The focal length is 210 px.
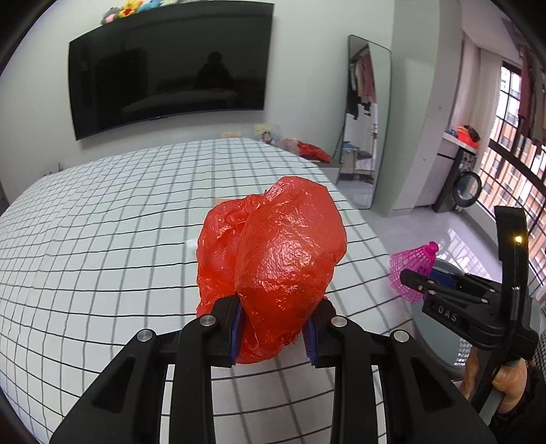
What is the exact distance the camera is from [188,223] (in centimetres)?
32.1

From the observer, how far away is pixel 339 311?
22.7 cm

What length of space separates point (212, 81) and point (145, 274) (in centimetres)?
125.5

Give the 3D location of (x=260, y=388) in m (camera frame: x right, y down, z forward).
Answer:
(-0.013, 0.151, 0.155)

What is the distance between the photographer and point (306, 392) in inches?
6.08

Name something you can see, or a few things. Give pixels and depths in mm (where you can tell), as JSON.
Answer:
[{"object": "checked bed", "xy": [102, 239], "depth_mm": 270}, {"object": "mirror", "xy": [365, 120]}, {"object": "crumpled red plastic bag", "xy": [273, 260], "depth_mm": 83}, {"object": "television", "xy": [167, 72], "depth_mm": 881}]

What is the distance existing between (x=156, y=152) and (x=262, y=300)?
654mm

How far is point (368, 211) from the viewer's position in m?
1.707

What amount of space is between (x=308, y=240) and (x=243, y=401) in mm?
171

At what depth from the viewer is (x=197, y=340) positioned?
6.3 cm

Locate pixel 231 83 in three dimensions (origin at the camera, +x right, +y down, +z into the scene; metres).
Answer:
(-0.265, -0.900, 1.059)

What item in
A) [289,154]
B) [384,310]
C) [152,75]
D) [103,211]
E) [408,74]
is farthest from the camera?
[408,74]

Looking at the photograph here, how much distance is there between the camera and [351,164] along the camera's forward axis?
1.515 metres

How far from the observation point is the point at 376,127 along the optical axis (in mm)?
1369

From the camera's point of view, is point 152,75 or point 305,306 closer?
point 305,306

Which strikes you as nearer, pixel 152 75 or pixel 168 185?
pixel 168 185

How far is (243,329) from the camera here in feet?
0.294

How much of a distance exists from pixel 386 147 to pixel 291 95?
891mm
